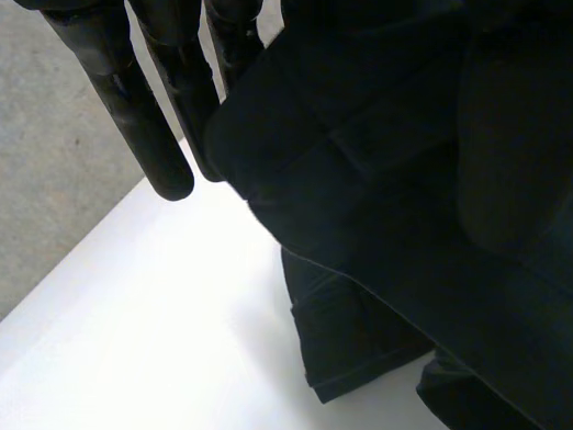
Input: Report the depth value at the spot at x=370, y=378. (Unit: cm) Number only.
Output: 22.0
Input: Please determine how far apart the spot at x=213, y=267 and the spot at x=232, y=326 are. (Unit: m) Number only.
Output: 0.080
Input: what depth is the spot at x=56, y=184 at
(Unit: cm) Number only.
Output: 62.6
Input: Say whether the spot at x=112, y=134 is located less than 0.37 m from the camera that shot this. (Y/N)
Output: N
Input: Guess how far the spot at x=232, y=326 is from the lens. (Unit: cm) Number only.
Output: 31.1
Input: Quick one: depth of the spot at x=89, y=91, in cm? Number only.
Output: 61.9
